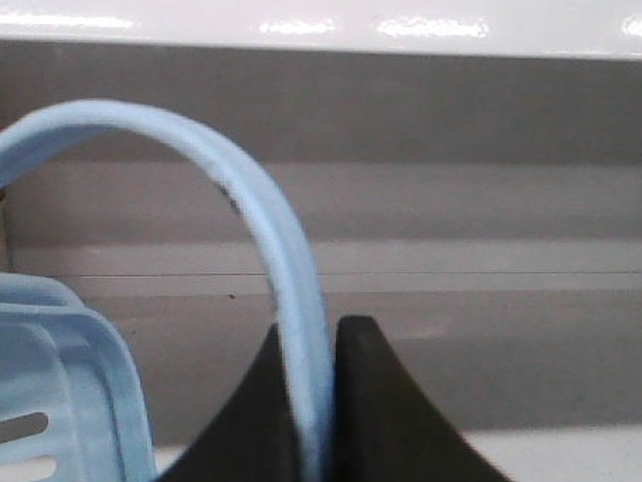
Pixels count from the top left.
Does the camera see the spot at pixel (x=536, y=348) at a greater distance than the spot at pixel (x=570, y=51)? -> Yes.
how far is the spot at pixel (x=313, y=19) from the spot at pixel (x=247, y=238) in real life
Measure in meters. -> Straight line: 0.427 metres.
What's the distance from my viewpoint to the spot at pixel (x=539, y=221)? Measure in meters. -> 0.675 metres, roughly.
